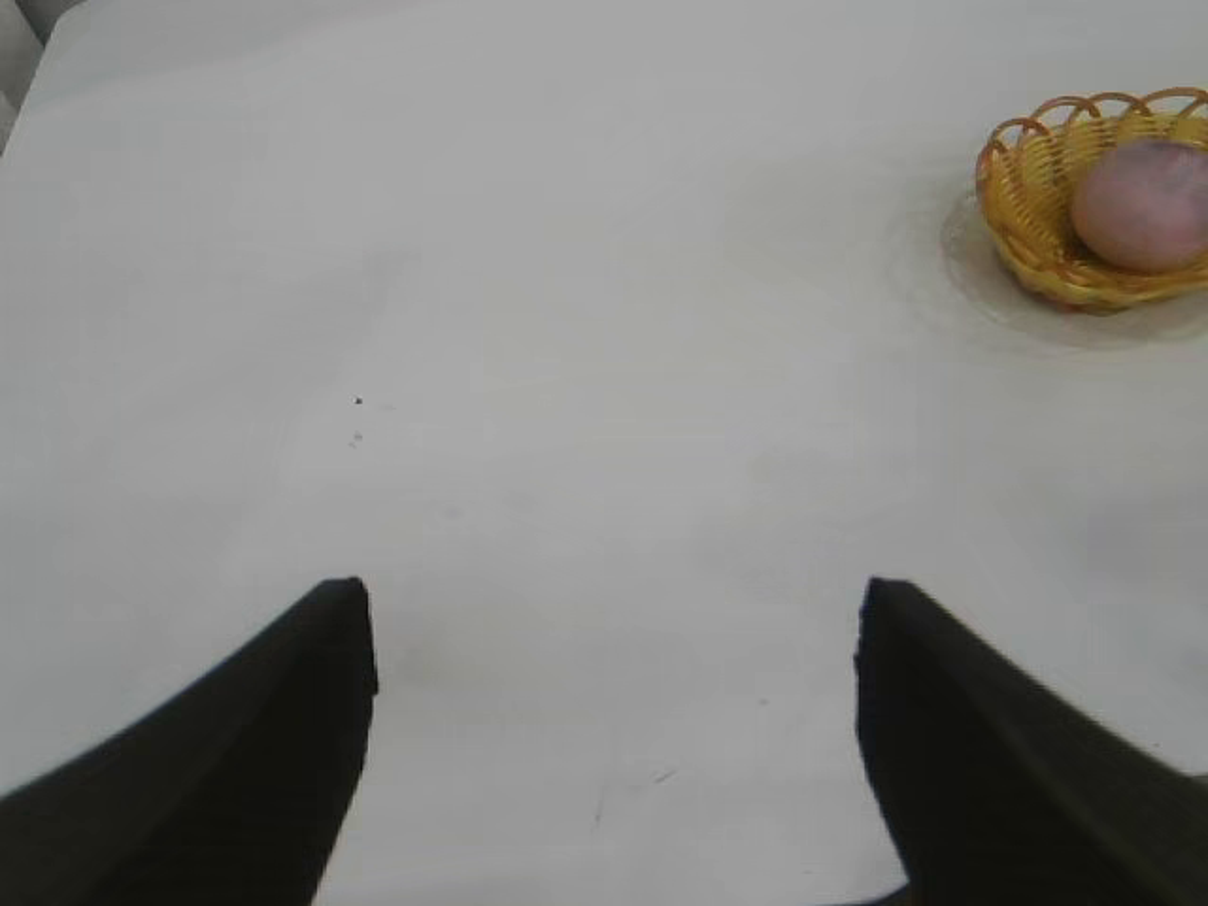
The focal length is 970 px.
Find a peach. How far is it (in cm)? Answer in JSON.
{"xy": [1144, 202], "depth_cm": 42.9}
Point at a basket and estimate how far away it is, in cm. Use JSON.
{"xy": [1029, 227], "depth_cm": 46.4}
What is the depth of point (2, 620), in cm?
38.6
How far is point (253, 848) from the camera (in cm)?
8.8
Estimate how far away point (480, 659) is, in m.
0.37
